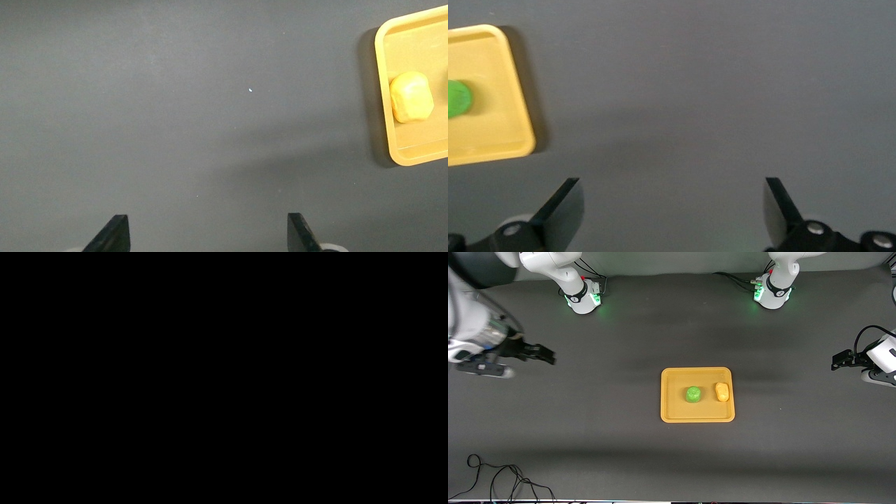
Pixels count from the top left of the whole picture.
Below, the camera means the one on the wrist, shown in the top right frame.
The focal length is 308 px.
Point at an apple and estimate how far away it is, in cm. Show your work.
Location: (450, 98)
Edges: (452, 80), (452, 117)
Size in the image = 117 - 80 = 37 px
Actual size ≈ 7.2 cm
Depth = focal length * actual size / size in the image = 308 * 7.2 / 37 = 59.9 cm
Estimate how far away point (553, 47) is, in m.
0.58
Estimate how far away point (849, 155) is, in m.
0.61
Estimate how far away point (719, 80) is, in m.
0.59
